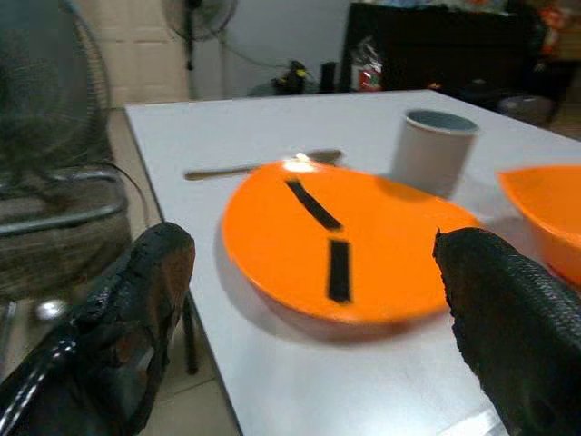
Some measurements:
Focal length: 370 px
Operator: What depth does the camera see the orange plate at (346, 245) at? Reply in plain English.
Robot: It's about 33.5 centimeters away.
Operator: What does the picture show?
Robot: Two black gripper fingers reach over a white table holding an orange plate, a pale cup, a spoon-like utensil and another orange dish, with a fan in the background.
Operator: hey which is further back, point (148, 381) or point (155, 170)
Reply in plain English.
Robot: Point (155, 170) lies farther out.
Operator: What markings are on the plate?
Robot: two black strips
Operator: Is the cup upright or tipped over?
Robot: upright
